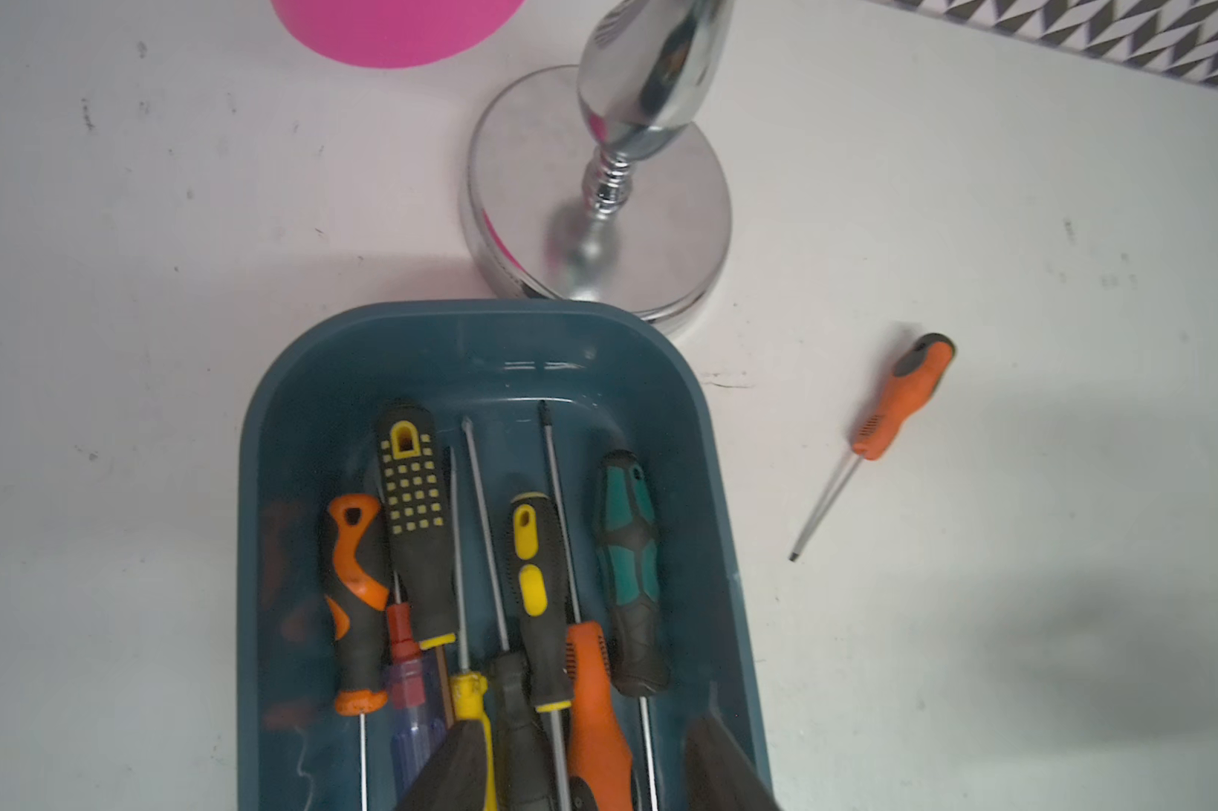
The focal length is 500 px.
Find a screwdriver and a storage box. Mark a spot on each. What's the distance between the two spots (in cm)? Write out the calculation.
Screwdriver: at (899, 401), depth ≈ 28.4 cm
Storage box: at (470, 332), depth ≈ 19.8 cm
Gap in the image plane ≈ 22.9 cm
Depth gap = 28.4 - 19.8 = 8.6 cm
Total distance = sqrt(gap in the image plane^2 + depth gap^2) = sqrt(22.9^2 + 8.6^2) = 24.5 cm
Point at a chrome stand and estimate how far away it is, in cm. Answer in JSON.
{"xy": [516, 186], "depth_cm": 25.6}
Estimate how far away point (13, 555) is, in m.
0.199
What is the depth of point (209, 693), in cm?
20.1
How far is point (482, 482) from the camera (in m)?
0.239
